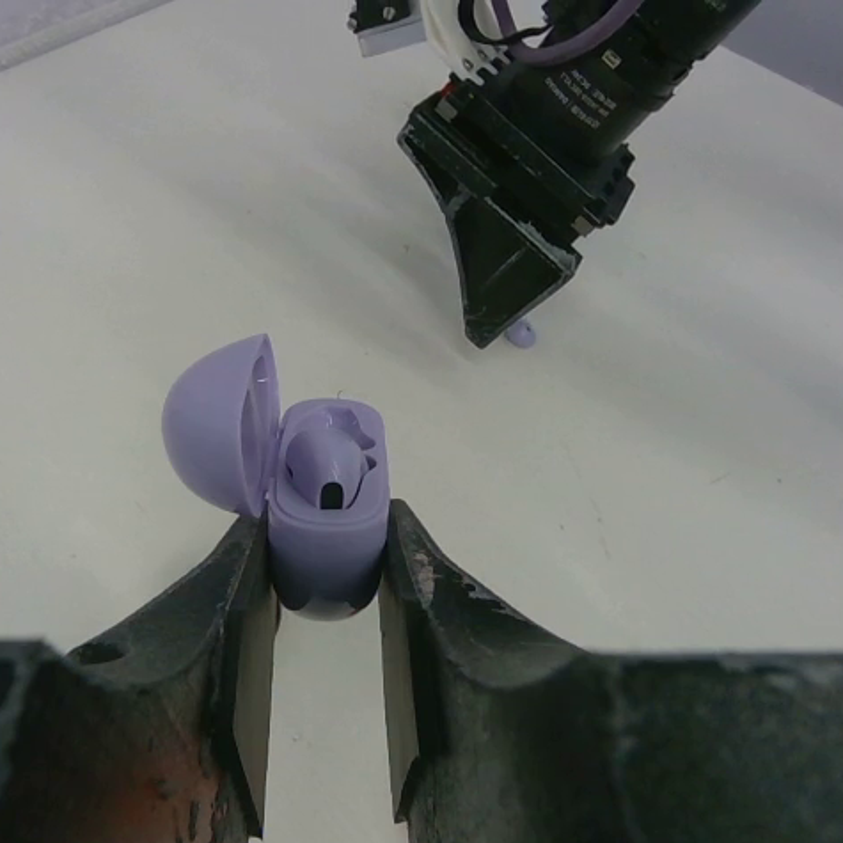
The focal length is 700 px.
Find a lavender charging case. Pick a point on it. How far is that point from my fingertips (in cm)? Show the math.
Where the fingertips would meet: at (328, 514), depth ≈ 14.9 cm
Lavender charging case: at (311, 465), depth ≈ 11.2 cm
Forward = object depth − fingertip depth = 11.2 − 14.9 = -3.7 cm
Right of the fingertips ≈ -0.2 cm
Down from the fingertips ≈ -1.3 cm
Straight-line distance = √(forward² + right² + down²) = √((-3.7)² + (-0.2)² + (-1.3)²) = 3.9 cm
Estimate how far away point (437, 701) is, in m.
0.066
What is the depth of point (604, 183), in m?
0.310
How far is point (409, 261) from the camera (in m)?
0.442
